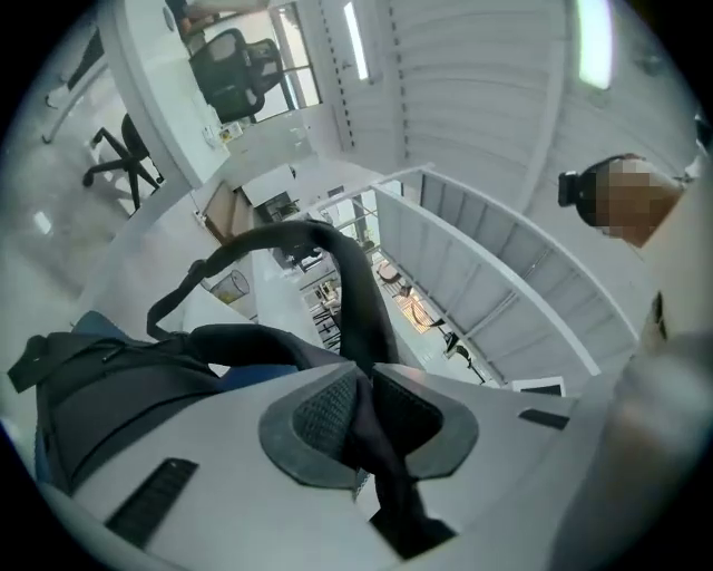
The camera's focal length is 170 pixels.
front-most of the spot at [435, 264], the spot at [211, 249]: The spot at [435, 264].
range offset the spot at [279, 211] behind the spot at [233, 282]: 7.0 ft.
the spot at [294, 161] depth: 9.3 ft.
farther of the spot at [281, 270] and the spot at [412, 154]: The spot at [412, 154].
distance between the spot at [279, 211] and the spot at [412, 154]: 9.2 ft.
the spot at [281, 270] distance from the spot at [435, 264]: 3.1 ft.
